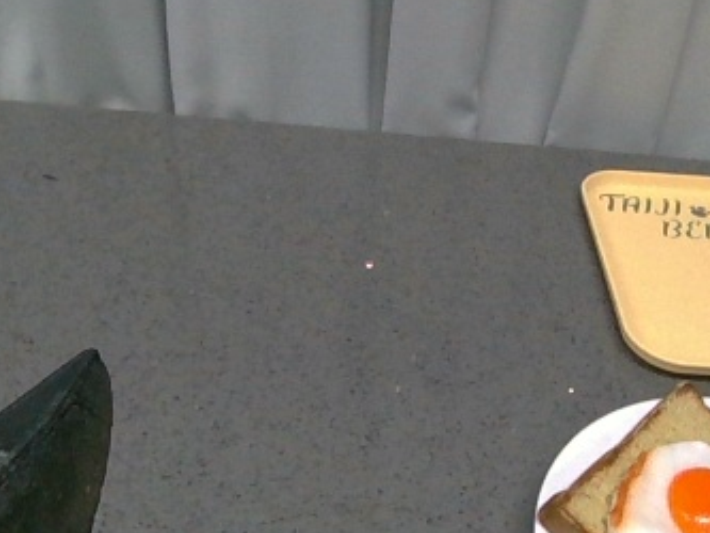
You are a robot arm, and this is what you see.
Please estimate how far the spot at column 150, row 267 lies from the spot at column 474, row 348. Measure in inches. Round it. About 9 in.
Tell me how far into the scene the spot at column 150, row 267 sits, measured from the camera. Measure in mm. About 572 mm.
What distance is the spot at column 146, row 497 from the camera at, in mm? About 420 mm.
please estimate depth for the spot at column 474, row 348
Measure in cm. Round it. About 52 cm.
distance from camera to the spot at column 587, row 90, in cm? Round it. About 69 cm.
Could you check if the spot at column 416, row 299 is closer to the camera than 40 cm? No.
